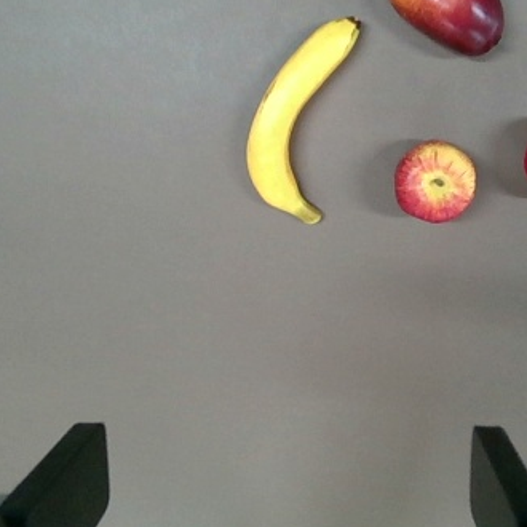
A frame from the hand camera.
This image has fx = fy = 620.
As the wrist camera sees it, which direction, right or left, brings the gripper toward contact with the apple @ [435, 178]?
right
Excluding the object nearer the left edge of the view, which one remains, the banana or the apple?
the apple
